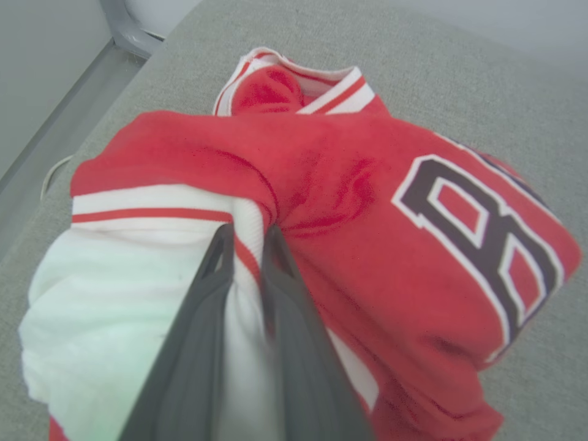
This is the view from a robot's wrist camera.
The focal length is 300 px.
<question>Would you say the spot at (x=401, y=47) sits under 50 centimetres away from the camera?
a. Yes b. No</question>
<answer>a</answer>
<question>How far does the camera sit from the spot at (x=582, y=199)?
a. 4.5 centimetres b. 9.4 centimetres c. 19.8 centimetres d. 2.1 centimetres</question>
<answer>c</answer>
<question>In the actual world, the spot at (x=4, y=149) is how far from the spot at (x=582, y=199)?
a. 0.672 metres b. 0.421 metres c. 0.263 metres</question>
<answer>a</answer>
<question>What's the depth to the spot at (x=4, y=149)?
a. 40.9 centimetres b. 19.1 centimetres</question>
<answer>a</answer>
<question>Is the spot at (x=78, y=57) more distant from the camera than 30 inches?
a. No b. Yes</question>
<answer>a</answer>
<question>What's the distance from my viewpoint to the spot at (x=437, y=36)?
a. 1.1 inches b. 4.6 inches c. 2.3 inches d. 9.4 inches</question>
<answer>d</answer>
